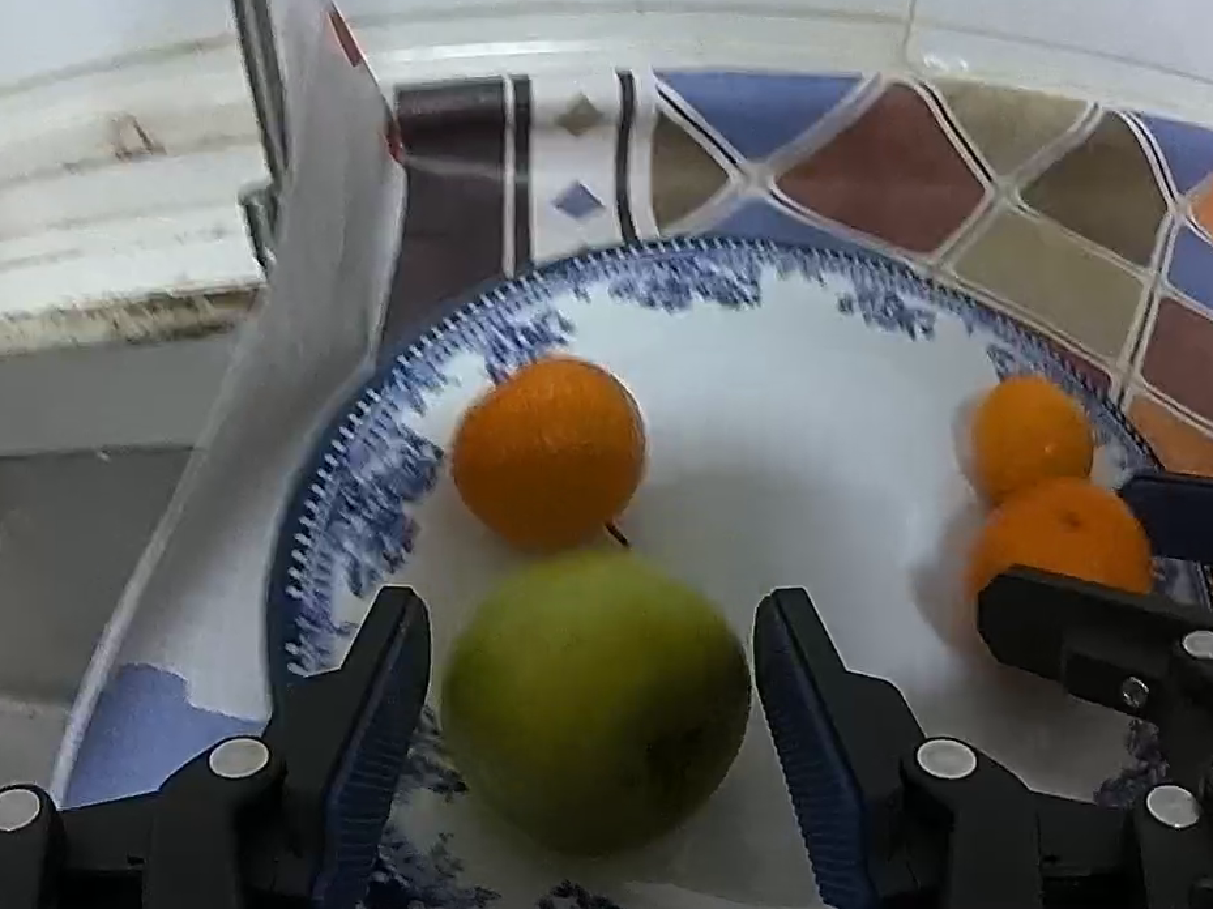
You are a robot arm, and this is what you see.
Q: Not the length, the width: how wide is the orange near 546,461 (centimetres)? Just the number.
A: 3.9
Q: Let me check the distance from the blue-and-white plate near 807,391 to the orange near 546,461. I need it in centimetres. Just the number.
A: 8.6
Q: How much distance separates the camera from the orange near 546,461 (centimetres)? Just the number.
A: 15.1
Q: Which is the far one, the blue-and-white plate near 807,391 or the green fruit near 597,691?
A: blue-and-white plate
